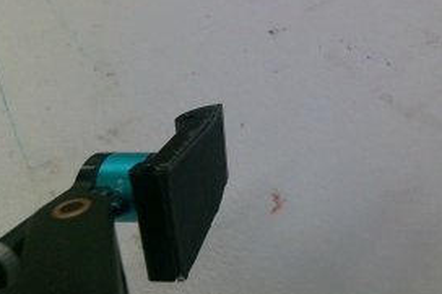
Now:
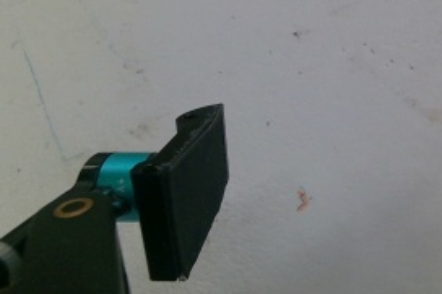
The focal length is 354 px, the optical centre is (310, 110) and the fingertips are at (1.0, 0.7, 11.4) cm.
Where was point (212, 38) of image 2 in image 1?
[186, 38]
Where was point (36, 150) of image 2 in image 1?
[0, 159]
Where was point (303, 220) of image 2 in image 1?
[277, 223]
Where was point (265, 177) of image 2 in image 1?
[239, 180]
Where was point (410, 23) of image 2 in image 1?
[387, 18]
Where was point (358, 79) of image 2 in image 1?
[334, 76]
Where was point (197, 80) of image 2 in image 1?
[170, 82]
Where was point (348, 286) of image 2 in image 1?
[323, 290]
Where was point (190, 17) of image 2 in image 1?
[164, 16]
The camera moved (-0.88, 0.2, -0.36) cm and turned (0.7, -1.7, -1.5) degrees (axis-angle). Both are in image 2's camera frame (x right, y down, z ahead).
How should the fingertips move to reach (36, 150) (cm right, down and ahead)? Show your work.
Match in image 1: (0, 159)
Lens distortion: small
Corrected for the turn = (0, 159) rotated by (-0.7, 1.7, 1.5) degrees = (16, 154)
Disparity in x = 16 − 36 = -20 px
Pixels from centre = 16 − 310 = -294 px
Depth = (focal length × move right − pixels from centre × move ahead) ÷ disparity = (354 × (-0.88) − (-294) × (-0.36)) ÷ (-20) = (-311.52 − 105.84) ÷ (-20) = -417.36 ÷ (-20) = 20.9 cm
Right of the camera ≈ -16.4 cm
Down from the camera ≈ 2.4 cm
From the fingertips = (right, down, depth) − fingertips = (-16.4, 2.4, 20.9) − (1.0, 0.7, 11.4) = (-17.4, 1.7, 9.5) cm
Would the fingertips close on that exact spot? no
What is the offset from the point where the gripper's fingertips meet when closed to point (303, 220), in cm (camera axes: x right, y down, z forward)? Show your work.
Match in image 1: (277, 223)
Lens distortion: small
Corrected for the turn = (277, 223) rotated by (-0.7, 1.7, 1.5) degrees = (284, 227)
Disparity in x = 284 − 303 = -19 px
Pixels from centre = 284 − 310 = -26 px
Depth = (focal length × move right − pixels from centre × move ahead) ÷ disparity = (354 × (-0.88) − (-26) × (-0.36)) ÷ (-19) = (-311.52 − 9.36) ÷ (-19) = -320.88 ÷ (-19) = 16.9 cm
Right of the camera = (x − centre x) × depth ÷ focal length = (303 − 310) × 16.9 ÷ 354 = -0.3 cm
Down from the camera = (y − centre y) × depth ÷ focal length = (220 − 110) × 16.9 ÷ 354 = 5.3 cm
From the fingertips = (right, down, depth) − fingertips = (-0.3, 5.3, 16.9) − (1.0, 0.7, 11.4) = (-1.3, 4.6, 5.5) cm
Would the fingertips close on that exact spot? no
